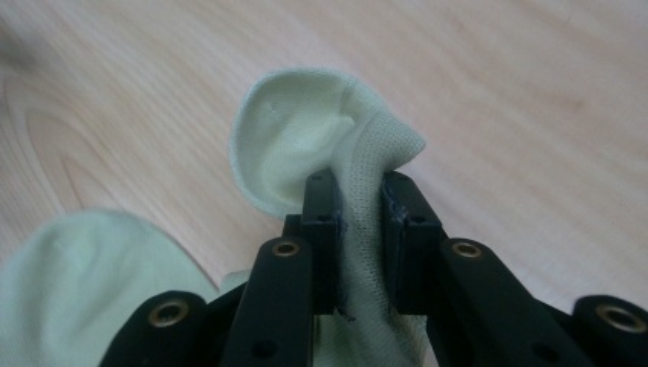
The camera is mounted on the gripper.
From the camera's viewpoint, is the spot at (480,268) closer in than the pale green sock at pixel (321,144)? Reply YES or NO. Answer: YES
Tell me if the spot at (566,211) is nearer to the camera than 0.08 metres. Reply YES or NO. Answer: NO
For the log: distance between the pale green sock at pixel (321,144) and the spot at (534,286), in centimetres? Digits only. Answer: 11.5
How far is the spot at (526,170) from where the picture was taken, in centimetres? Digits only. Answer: 17.0
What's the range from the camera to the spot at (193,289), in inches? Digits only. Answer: 5.6
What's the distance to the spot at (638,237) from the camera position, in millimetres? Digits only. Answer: 158
